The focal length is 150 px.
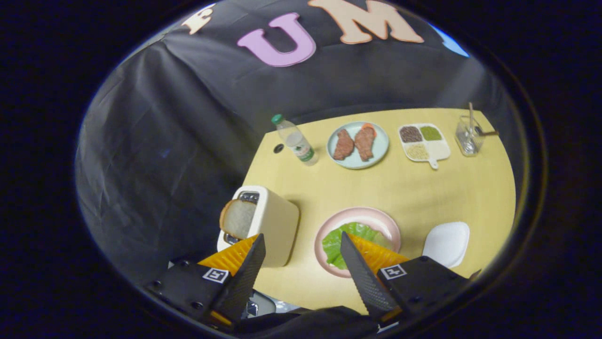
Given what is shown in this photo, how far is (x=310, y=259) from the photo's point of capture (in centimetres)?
36.2

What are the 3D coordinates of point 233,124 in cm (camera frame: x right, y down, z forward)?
(-42.0, -33.8, 77.6)

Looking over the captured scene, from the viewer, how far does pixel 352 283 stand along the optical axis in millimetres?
274

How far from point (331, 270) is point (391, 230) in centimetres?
18.2

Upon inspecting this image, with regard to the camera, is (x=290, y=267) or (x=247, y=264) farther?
(x=290, y=267)

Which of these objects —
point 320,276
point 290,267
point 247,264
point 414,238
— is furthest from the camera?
point 290,267

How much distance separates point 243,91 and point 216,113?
20.9 centimetres

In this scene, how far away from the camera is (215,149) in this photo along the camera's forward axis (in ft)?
2.377

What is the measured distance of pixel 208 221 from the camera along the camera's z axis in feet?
2.261

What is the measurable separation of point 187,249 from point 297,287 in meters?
0.669

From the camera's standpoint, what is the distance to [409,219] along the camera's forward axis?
12.17 inches

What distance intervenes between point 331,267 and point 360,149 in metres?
0.401

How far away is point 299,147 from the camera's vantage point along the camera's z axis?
0.455 m

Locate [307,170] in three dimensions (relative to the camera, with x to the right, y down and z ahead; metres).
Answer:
(0.007, -0.022, 0.544)

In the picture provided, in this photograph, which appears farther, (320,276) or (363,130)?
(363,130)

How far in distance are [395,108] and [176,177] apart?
1092 mm

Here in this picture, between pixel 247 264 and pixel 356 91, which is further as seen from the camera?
pixel 356 91

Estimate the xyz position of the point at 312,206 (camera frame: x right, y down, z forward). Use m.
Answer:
(0.019, 0.107, 0.458)

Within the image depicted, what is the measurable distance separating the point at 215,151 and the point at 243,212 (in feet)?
1.976

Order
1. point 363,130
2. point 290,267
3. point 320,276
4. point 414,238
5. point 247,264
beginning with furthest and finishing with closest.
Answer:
point 363,130
point 290,267
point 320,276
point 414,238
point 247,264

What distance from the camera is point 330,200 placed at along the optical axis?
44.1cm

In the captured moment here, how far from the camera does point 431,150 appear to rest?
13.70 inches

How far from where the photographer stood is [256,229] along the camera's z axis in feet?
0.937
